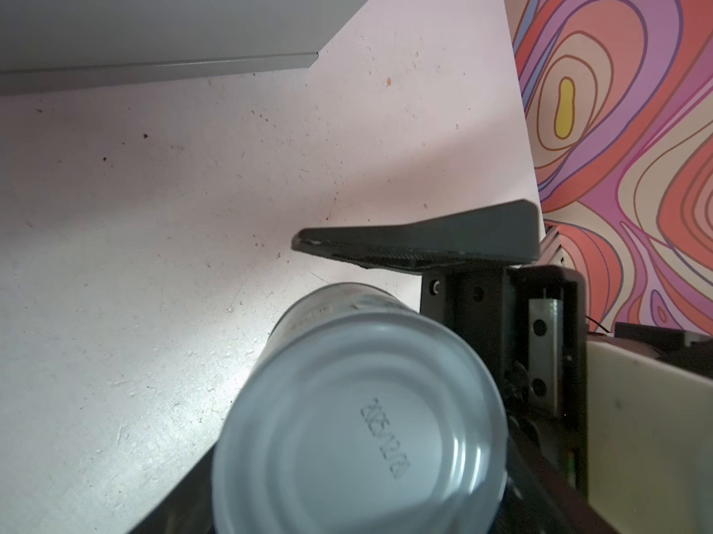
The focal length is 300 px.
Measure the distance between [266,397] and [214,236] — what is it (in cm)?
18.6

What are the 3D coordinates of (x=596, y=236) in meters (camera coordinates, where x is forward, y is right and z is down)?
(0.569, 0.477, -0.056)

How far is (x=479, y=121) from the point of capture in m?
0.431

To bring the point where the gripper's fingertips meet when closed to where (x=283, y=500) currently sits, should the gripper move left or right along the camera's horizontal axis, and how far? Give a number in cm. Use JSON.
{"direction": "left", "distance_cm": 2.1}

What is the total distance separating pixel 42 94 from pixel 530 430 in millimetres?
283

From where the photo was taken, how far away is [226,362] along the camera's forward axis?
0.237 m

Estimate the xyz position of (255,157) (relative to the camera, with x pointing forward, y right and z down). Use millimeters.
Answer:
(244, -81, -83)

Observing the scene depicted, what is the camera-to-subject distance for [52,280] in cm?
18.0

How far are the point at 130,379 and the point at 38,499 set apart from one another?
0.224 feet

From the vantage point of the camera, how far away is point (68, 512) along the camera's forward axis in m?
0.189

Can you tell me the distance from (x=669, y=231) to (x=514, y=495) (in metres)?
0.645

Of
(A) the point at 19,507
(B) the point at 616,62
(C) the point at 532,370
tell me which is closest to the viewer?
(C) the point at 532,370

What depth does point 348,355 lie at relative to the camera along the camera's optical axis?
7.5 cm

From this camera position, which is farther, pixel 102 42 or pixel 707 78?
pixel 707 78

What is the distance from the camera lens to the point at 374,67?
313 mm

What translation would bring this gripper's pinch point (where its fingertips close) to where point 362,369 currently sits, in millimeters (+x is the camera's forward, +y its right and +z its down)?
(-18, -2, -25)

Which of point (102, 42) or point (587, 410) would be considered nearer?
point (587, 410)

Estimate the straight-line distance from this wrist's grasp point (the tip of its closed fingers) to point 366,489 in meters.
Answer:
0.017

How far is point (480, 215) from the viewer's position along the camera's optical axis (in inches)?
3.69

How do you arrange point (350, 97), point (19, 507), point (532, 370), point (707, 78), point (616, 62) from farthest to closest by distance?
point (616, 62), point (707, 78), point (350, 97), point (19, 507), point (532, 370)

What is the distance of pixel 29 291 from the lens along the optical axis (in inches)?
6.90

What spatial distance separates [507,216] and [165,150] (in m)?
0.220

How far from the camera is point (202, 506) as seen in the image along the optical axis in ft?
0.223

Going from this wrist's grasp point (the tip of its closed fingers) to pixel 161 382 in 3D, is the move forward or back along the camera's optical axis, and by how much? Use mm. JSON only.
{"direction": "forward", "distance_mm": 118}

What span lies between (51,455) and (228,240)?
0.503 ft

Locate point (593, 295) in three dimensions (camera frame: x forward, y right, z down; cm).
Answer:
(62.2, 51.3, 5.7)

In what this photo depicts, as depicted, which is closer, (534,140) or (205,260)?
(205,260)
